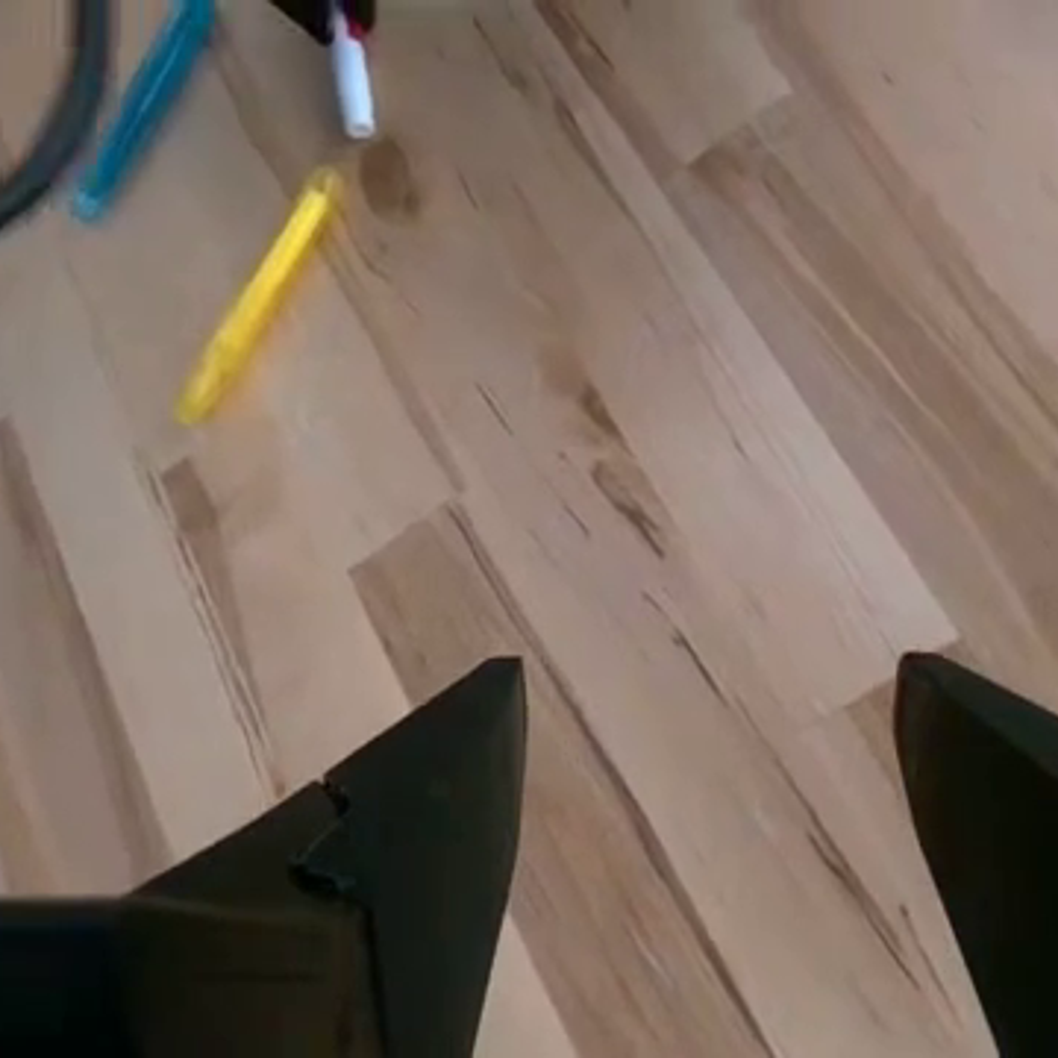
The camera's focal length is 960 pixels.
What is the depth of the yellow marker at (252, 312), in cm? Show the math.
Physical span ≈ 9.0 cm
Endpoints: (185, 424), (335, 175)
Apparent span = √((335 - 185)² + (424 - 175)²) = 291 px
Depth = focal length · physical span / apparent span = 960 · 9.0 / 291 = 29.7 cm
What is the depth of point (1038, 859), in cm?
7.5
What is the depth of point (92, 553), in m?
0.303
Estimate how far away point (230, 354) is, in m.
0.289
